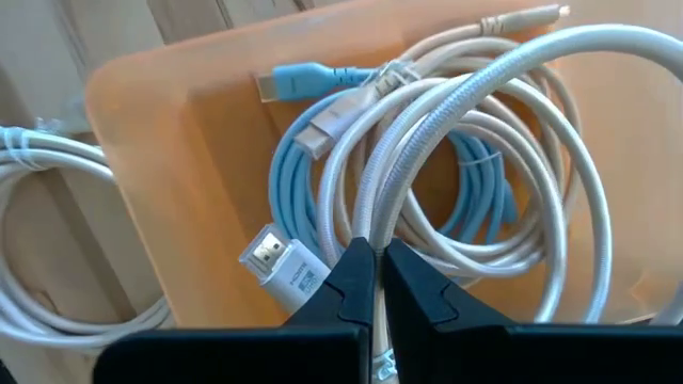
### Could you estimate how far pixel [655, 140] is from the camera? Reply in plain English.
Close to 23.5 centimeters.

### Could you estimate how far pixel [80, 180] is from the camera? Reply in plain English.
Close to 21.1 centimeters.

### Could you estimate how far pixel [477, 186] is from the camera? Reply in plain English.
Close to 20.6 centimeters.

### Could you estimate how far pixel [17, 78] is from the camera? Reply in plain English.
Close to 19.6 centimeters.

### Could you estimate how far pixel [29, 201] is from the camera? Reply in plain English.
Close to 21.0 centimeters.

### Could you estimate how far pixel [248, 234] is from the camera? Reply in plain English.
Close to 21.9 centimeters.

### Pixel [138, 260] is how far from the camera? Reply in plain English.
The camera is 22.6 centimeters from pixel [138, 260].

